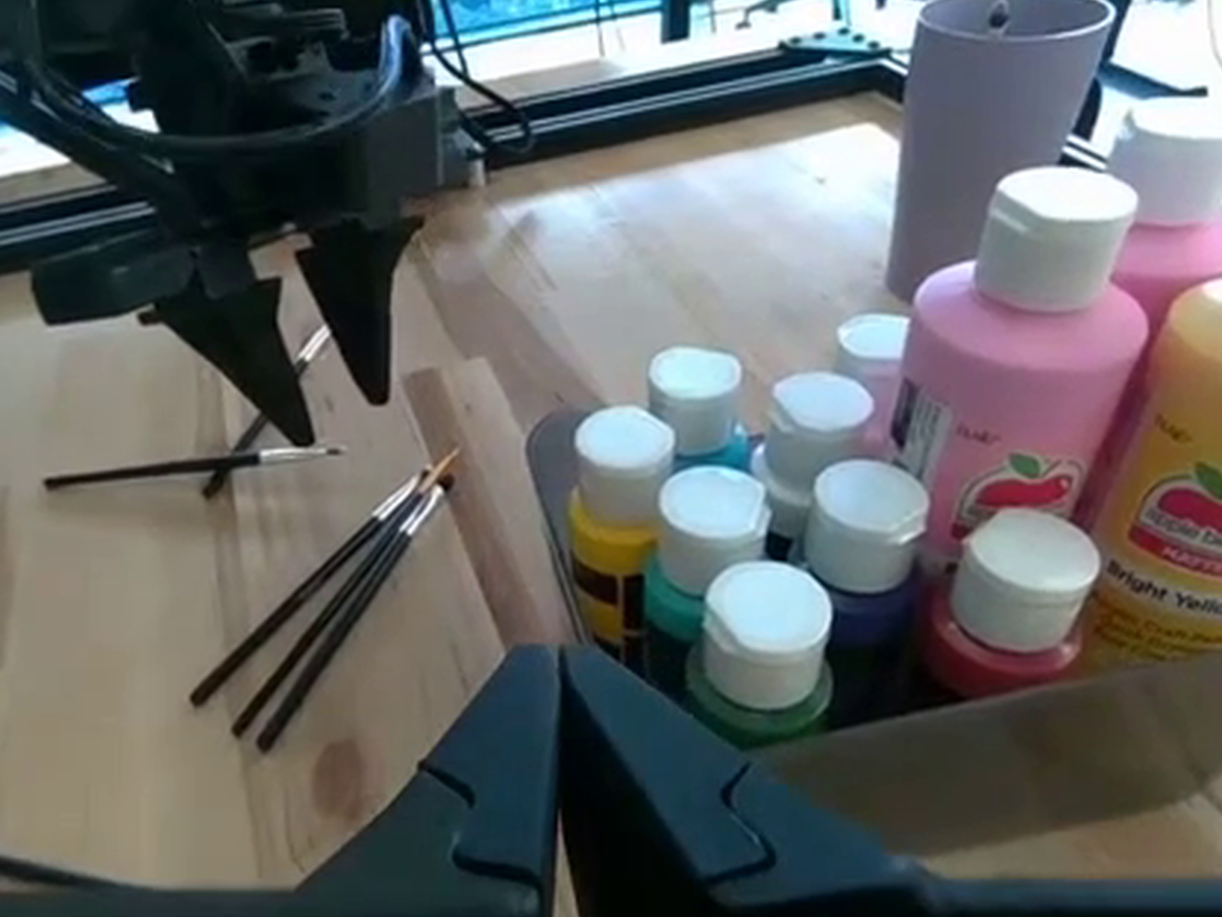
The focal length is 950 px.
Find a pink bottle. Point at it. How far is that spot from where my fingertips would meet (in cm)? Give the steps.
Where the fingertips would meet: at (568, 676), depth ≈ 10.9 cm
Pink bottle: at (1023, 348), depth ≈ 21.2 cm
Forward = object depth − fingertip depth = 21.2 − 10.9 = 10.3 cm
Right of the fingertips ≈ 11.3 cm
Down from the fingertips ≈ -5.6 cm
Distance = √(forward² + right² + down²) = √(10.3² + 11.3² + (-5.6)²) = 16.3 cm
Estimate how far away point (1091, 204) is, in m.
0.203
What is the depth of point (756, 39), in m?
0.755
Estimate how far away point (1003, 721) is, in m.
0.221
